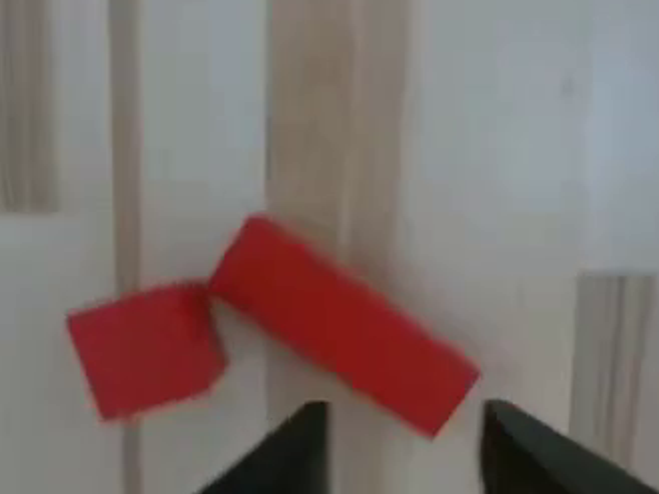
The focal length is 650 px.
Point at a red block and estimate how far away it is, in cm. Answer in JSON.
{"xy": [321, 313], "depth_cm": 17.3}
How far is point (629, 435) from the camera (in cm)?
19.1
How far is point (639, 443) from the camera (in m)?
0.19
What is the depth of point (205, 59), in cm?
17.8
